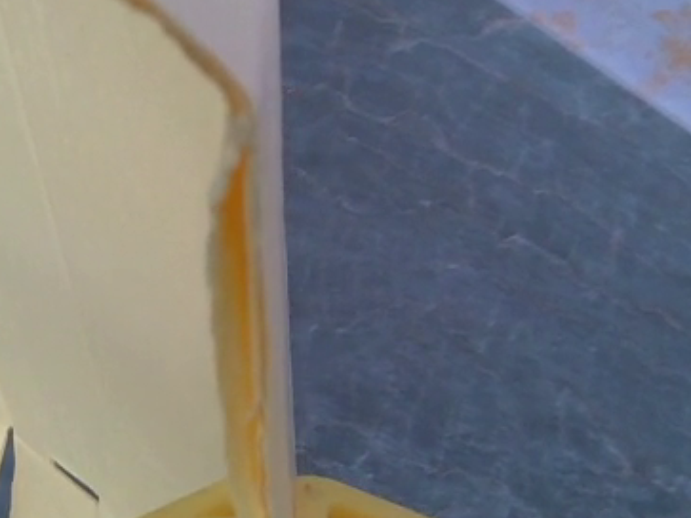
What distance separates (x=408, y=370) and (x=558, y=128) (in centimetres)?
19.0

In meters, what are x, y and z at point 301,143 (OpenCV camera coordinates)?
(-0.024, -0.062, 0.399)

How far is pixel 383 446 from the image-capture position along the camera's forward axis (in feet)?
1.11

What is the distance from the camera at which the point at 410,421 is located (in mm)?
346

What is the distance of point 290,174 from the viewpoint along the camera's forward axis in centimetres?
38.8

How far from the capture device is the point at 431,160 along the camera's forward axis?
41.6cm

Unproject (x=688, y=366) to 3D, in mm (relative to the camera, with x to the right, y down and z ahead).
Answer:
(177, 56, 400)

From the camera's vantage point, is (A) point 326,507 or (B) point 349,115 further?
(B) point 349,115

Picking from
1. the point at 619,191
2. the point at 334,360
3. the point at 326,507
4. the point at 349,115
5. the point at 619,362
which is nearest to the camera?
the point at 326,507

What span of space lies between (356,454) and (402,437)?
23 millimetres

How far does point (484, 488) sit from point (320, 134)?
197mm

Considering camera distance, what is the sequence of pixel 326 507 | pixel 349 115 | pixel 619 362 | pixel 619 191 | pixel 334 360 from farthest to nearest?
pixel 619 191 > pixel 349 115 > pixel 619 362 > pixel 334 360 > pixel 326 507

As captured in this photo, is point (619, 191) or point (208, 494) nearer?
point (208, 494)

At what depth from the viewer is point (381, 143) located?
41.3cm

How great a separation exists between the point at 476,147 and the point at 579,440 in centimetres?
16.7

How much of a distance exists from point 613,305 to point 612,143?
11.0 centimetres

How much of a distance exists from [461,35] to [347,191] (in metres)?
0.15

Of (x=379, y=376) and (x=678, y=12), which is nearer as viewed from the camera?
(x=379, y=376)

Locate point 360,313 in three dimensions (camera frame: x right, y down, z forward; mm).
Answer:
(7, 26, 364)

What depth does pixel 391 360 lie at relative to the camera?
14.06 inches

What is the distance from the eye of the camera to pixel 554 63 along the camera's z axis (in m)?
0.48

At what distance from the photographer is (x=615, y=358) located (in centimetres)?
39.0

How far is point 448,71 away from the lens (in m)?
0.45
